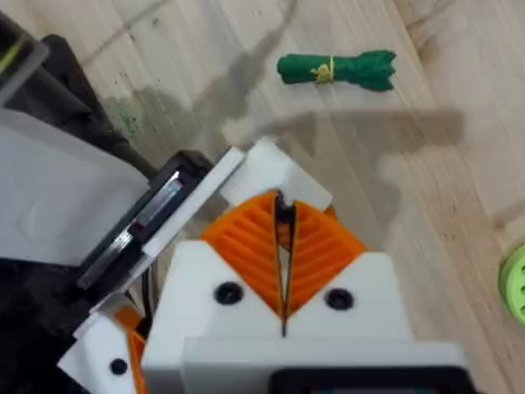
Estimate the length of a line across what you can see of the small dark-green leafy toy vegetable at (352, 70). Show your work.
Physical span ≈ 9.8 cm
Opposite edges: (277, 70), (395, 70)
Span in pixels = 395 - 277 = 118 px
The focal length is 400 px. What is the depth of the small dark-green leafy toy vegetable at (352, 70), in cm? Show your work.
Depth = focal length · physical span / span in pixels = 400 · 9.8 / 118 = 33.2 cm
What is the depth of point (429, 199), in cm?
37.1
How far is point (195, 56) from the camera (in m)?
0.377
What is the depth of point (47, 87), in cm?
21.6
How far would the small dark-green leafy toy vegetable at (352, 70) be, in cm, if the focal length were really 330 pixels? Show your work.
Depth = focal length · physical span / span in pixels = 330 · 9.8 / 118 = 27.4 cm
